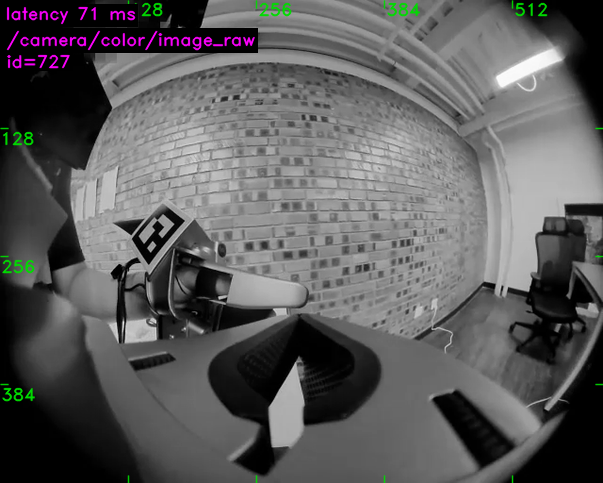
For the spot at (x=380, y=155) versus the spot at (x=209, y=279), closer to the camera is the spot at (x=209, y=279).
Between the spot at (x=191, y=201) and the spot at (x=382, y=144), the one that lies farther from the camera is the spot at (x=382, y=144).
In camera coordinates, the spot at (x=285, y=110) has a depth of 65.2 centimeters.
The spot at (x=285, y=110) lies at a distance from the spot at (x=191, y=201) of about 71.6 centimeters.
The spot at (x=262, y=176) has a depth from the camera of 65.0 centimeters.
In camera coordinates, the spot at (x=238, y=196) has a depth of 63.5 centimeters.
